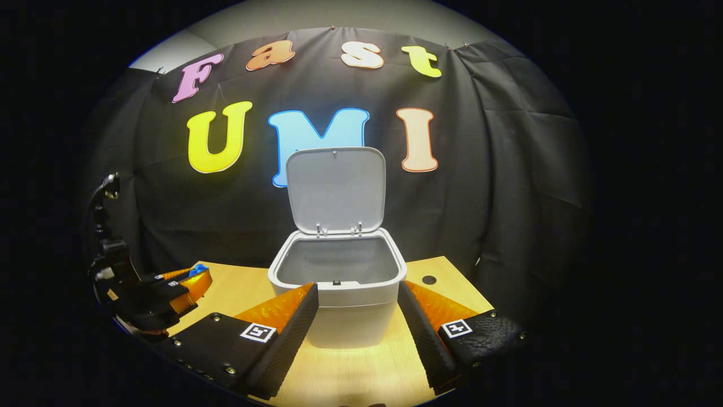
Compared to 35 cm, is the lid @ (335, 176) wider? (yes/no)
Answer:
no
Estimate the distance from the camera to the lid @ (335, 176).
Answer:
Roughly 34.9 cm.
